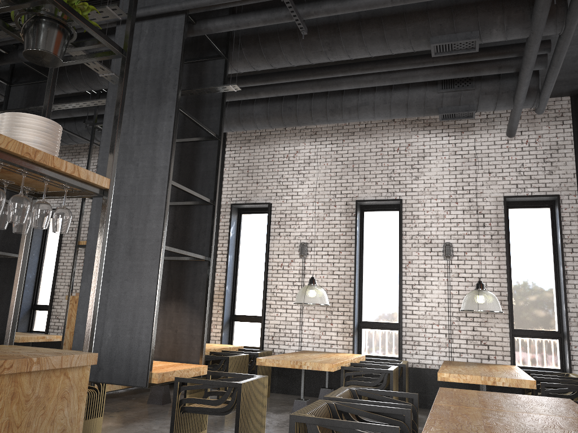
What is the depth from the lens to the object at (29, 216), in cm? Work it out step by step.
Opposite edges: (33, 188), (18, 233)
Physical span parallel to the image plane ≈ 27.5 cm
Span in the image = √((33 − 18)² + (233 − 188)²) = 47 px
Focal length ≈ 500 px
Distance from the camera = focal length × physical span / span in the image = 500 × 27.5 / 47 = 292.6 cm
